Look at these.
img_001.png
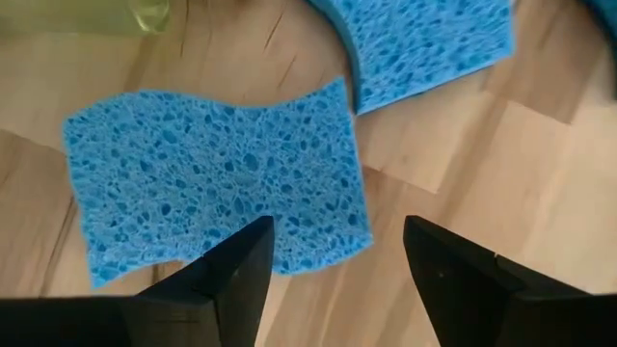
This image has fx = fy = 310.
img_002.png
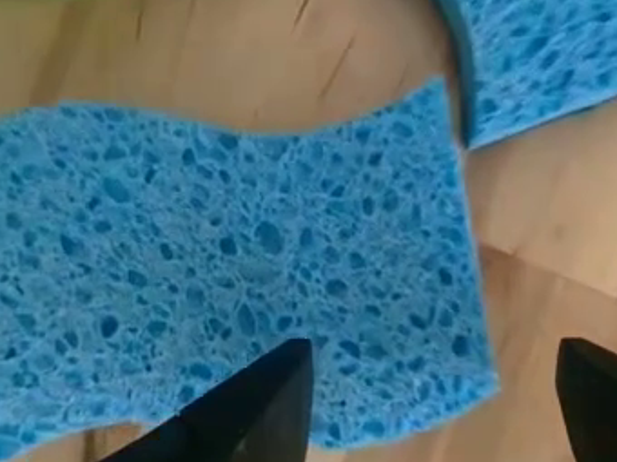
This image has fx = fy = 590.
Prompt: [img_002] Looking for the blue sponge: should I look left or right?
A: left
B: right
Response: A

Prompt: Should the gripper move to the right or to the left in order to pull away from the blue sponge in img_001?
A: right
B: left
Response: A

